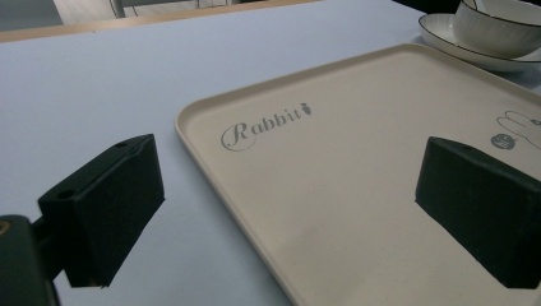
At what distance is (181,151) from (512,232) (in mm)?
204

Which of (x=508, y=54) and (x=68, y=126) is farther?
(x=508, y=54)

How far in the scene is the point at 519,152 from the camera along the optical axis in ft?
0.836

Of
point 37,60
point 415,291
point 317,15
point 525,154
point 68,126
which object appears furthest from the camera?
point 317,15

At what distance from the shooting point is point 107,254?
68 mm

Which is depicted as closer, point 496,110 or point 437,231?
point 437,231

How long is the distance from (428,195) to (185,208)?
0.144 meters

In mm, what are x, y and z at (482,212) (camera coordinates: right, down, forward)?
(56, 16, 72)

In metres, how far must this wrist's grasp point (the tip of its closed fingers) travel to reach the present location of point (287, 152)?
0.117

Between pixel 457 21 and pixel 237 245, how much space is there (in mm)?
416

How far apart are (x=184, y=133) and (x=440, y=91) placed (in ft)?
0.970

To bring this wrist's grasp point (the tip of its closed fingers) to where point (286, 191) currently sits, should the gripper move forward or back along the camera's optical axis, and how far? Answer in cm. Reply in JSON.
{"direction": "forward", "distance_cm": 8.7}

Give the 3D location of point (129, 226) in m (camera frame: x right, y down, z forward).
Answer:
(-0.039, 0.020, 0.077)

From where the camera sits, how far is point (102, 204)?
6.7cm

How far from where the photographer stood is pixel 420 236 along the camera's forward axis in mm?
181

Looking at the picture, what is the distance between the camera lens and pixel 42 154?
0.205 meters

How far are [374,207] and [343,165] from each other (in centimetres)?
4.2

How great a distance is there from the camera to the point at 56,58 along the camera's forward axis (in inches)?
12.30

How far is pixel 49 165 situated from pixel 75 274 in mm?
176

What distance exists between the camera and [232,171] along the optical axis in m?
0.209

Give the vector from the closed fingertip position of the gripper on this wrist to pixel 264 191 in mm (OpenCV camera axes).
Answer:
(-14, 26, 86)

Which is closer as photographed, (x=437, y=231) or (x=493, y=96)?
(x=437, y=231)

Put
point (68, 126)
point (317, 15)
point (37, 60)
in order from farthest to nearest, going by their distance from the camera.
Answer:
point (317, 15), point (37, 60), point (68, 126)

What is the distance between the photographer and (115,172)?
0.072 m

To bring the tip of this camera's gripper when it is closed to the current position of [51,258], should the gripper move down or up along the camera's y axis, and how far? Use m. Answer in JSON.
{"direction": "down", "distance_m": 0.021}

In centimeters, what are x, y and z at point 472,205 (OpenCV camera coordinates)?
(5.5, 1.4, 7.5)

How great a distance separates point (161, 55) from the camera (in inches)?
13.34
